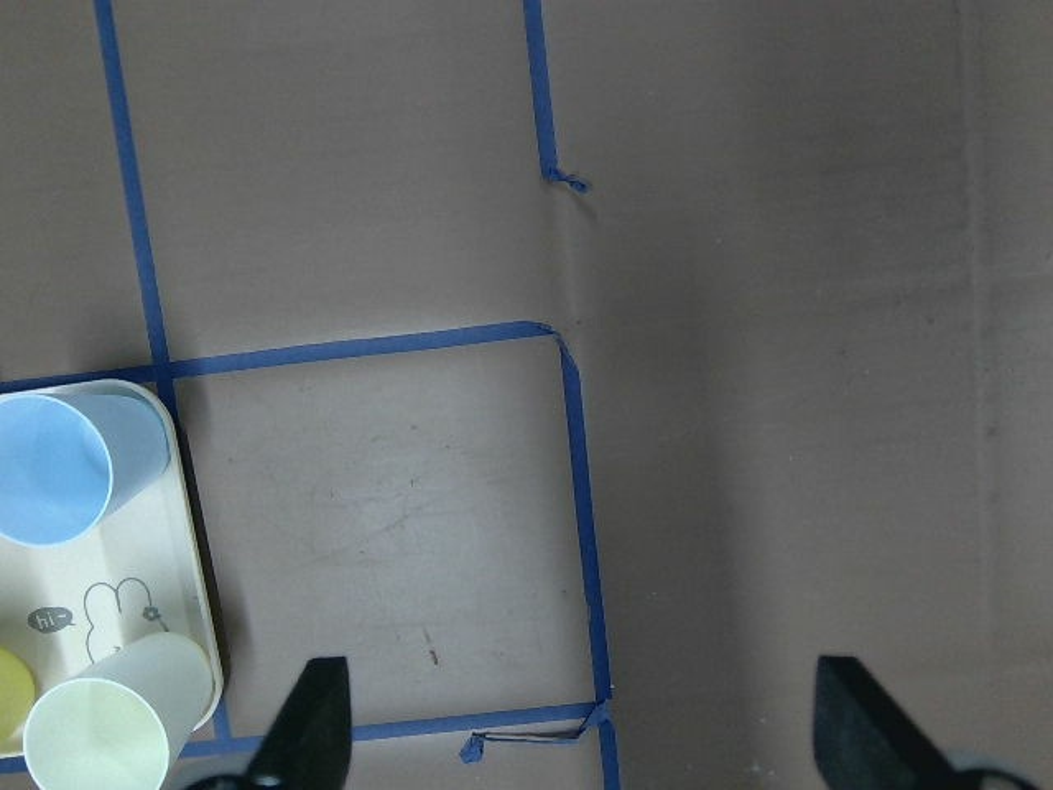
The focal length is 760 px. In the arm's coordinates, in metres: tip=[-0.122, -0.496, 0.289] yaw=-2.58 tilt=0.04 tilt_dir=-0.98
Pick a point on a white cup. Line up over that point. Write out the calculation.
White cup: at (106, 733)
Going straight down, the gripper lands at: (556, 459)
Offset right in the picture: about -0.267 m
Offset up in the picture: about -0.154 m
Picture right, in the arm's axes = (cos(yaw), sin(yaw)) = (cos(-2.58), sin(-2.58)) = (-0.846, -0.533)
Picture up, in the arm's axes = (-sin(yaw), cos(yaw)) = (0.533, -0.846)
Move = offset right * picture right + offset up * picture up = -0.267 * (-0.846, -0.533) + (-0.154) * (0.533, -0.846) = (0.144, 0.273) m
Target = tip + move = (-0.122, -0.496) + (0.144, 0.273) = (0.022, -0.223) m
Distance to move = sqrt(0.144^2 + 0.273^2) = 0.309 m
Already lined up (within 0.02 m)? 0.309 >= 0.02, so no
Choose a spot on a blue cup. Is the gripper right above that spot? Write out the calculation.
Blue cup: at (58, 468)
Going straight down, the gripper lands at: (556, 459)
Offset right in the picture: about -0.283 m
Offset up in the picture: about 0.003 m
Picture right, in the arm's axes = (cos(yaw), sin(yaw)) = (cos(-2.58), sin(-2.58)) = (-0.846, -0.533)
Picture up, in the arm's axes = (-sin(yaw), cos(yaw)) = (0.533, -0.846)
Move = offset right * picture right + offset up * picture up = -0.283 * (-0.846, -0.533) + 0.003 * (0.533, -0.846) = (0.241, 0.148) m
Target = tip + move = (-0.122, -0.496) + (0.241, 0.148) = (0.119, -0.348) m
Distance to move = sqrt(0.241^2 + 0.148^2) = 0.283 m
Lined up (within 0.02 m)? 0.283 >= 0.02, so no
